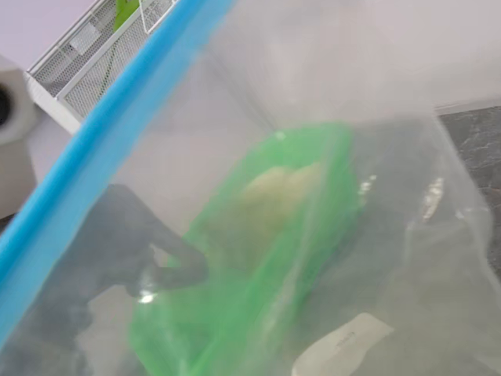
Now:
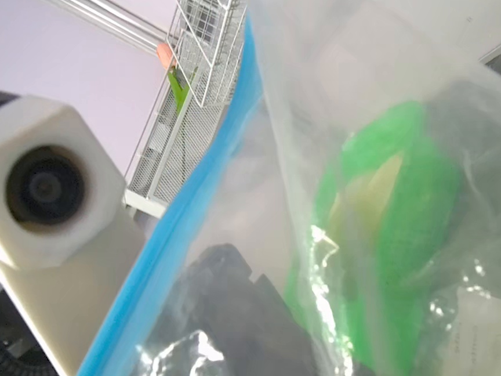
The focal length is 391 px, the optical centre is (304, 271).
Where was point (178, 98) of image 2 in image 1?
[120, 9]
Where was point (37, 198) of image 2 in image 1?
moved
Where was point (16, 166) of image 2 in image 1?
moved
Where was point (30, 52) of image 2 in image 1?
out of view
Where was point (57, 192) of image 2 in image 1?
moved
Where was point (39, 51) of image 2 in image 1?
out of view
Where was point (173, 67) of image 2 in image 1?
out of view
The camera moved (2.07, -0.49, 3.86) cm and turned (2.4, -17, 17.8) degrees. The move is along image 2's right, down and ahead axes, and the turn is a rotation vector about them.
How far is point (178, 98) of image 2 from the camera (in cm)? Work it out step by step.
Match in image 1: (120, 9)
Lens distortion: small, but non-square pixels can throw off triangulation
Estimated depth: about 72.2 cm
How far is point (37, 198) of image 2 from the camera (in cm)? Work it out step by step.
Match in image 1: it moved, so can't triangulate
Estimated depth: about 9.9 cm
